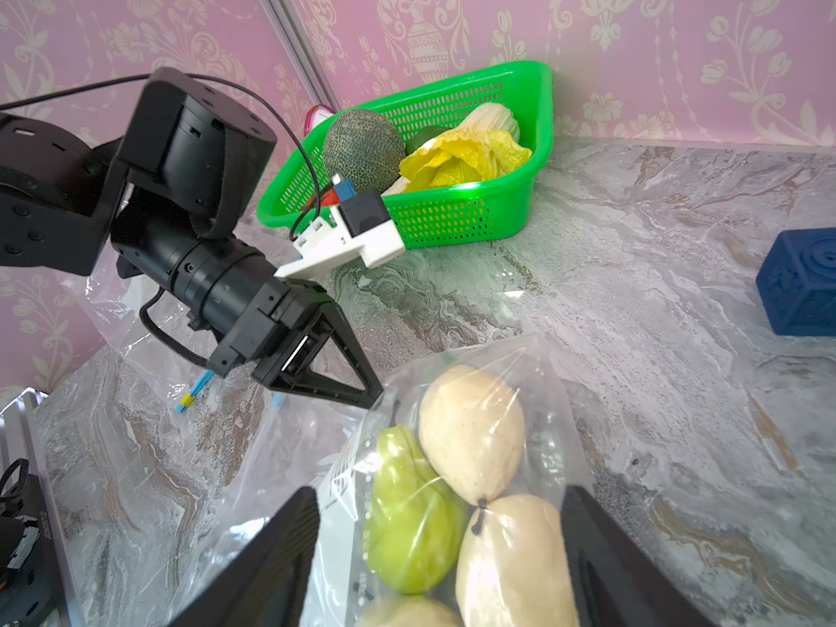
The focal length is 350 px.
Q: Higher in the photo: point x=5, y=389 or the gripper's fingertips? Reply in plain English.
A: Point x=5, y=389 is higher in the photo.
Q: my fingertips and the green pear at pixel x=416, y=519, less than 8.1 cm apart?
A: no
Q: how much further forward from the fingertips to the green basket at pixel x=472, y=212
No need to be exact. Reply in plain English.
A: Measured along the approach axis, the fingertips are short of the green basket at pixel x=472, y=212 by 32 cm.
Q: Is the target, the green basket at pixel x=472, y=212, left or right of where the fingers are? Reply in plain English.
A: With respect to the fingers, the green basket at pixel x=472, y=212 is located on the right.
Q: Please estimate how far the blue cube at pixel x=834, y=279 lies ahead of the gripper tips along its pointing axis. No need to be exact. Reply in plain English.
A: For the fingertips to be even with the blue cube at pixel x=834, y=279, the arm must advance 15 cm.
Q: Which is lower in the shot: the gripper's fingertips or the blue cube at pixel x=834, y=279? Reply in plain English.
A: The gripper's fingertips are lower in the shot.
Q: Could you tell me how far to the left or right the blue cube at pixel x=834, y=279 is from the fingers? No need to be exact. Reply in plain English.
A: Seen from the wrist camera, the blue cube at pixel x=834, y=279 is offset from the fingertips by 26 cm right.
